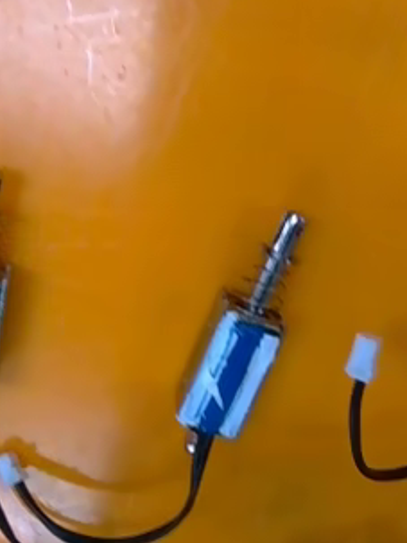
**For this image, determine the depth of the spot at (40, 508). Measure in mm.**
approximately 183 millimeters

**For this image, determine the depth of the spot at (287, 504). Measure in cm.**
approximately 18.3 centimeters

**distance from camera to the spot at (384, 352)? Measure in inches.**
approximately 6.7 inches

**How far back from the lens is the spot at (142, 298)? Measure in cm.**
approximately 16.7 centimeters

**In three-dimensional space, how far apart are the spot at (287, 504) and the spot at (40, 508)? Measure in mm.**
approximately 65 millimeters

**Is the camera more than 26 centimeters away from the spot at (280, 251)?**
no

